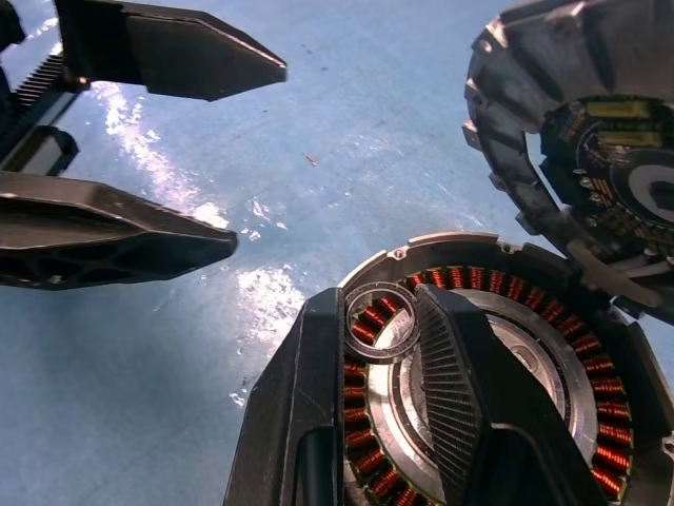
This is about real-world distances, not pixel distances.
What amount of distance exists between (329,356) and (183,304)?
108 mm

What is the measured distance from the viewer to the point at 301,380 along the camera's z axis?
0.069 meters

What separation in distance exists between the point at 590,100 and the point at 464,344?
0.049 meters

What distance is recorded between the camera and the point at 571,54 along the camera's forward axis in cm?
6.6

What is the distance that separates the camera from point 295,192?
191mm

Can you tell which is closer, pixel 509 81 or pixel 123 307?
pixel 509 81

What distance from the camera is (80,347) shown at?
15.7cm

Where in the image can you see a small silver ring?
(381,287)

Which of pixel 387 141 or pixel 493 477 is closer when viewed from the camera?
pixel 493 477

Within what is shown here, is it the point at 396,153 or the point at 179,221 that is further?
the point at 396,153

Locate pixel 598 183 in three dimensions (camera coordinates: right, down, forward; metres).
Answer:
(0.061, -0.016, 0.093)

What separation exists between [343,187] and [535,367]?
0.111 metres

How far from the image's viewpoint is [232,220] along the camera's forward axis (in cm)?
18.5

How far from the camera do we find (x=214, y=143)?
0.690 ft

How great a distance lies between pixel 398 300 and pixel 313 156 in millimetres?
101

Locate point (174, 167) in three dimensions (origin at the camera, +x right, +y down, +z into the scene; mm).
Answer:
(-77, -42, 204)

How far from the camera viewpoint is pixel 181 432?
139mm

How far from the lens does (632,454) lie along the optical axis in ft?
0.343
